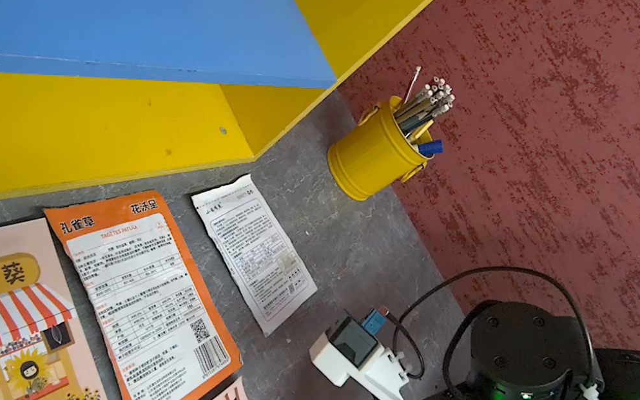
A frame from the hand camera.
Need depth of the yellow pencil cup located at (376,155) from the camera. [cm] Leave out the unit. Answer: 59.9
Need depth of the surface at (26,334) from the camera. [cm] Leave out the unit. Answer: 25.8
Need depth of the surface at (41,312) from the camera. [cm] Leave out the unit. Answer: 26.9
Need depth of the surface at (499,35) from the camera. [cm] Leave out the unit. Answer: 70.3
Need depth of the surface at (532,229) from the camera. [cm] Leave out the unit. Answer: 73.1
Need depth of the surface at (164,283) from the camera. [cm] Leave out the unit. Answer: 35.1
